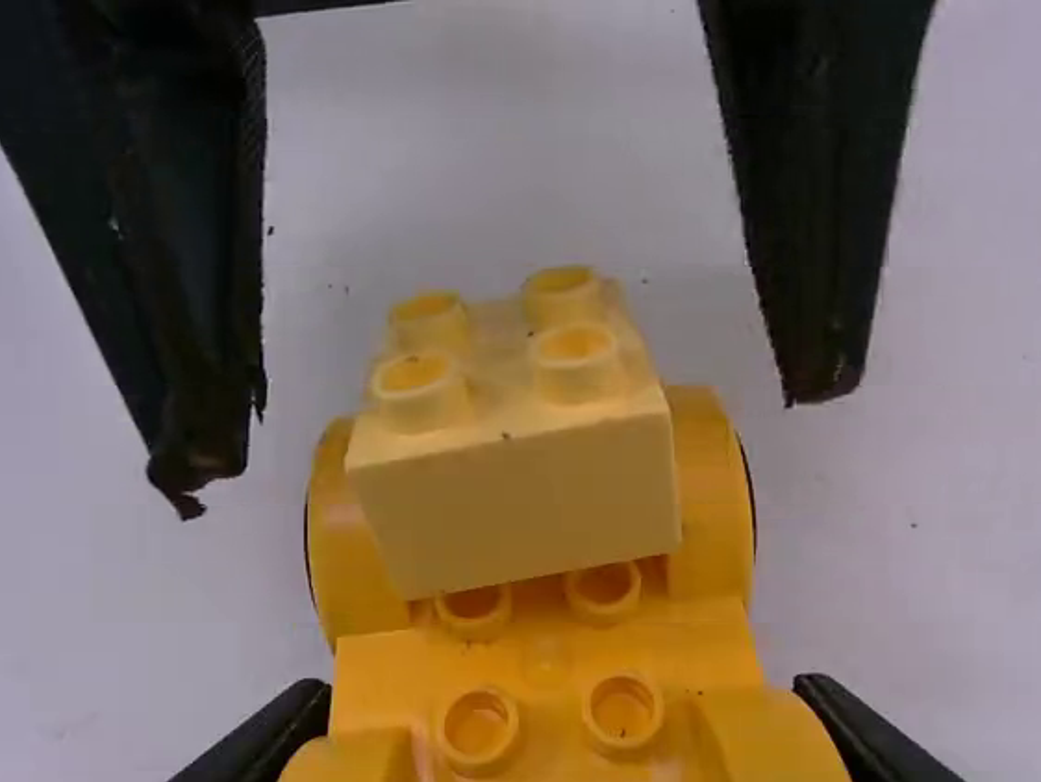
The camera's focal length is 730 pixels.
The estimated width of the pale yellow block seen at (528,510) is 1.3 inches.
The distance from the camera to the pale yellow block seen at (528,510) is 3.1 inches.
